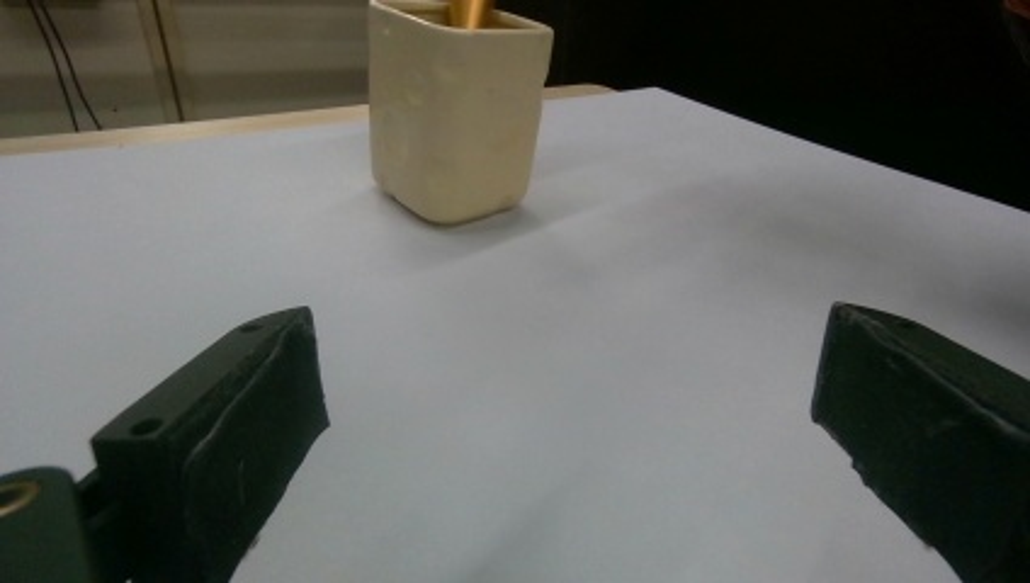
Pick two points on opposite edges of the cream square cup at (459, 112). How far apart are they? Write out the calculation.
Real span ~ 9.7 cm
Edge pixels: (370, 112), (540, 112)
Span in pixels = 540 - 370 = 170 px
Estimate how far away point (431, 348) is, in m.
0.226
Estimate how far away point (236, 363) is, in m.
0.071
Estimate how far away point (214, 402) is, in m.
0.065
